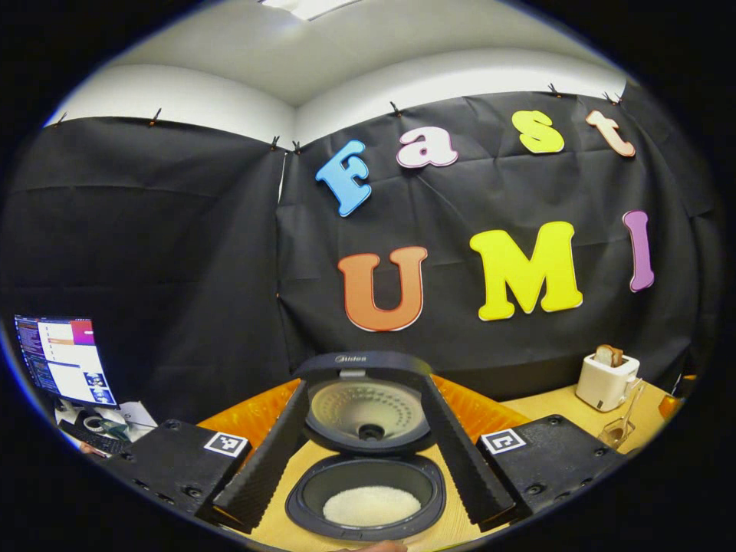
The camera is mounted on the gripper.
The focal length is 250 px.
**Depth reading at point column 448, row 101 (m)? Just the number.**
0.705

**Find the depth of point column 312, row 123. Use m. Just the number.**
1.331

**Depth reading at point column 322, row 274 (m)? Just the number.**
0.887

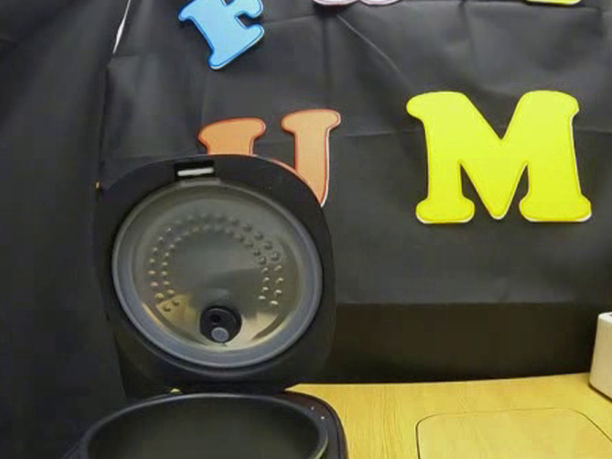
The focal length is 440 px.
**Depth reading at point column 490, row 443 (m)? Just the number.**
0.362

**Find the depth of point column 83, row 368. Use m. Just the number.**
0.882

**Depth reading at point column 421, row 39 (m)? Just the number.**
0.802

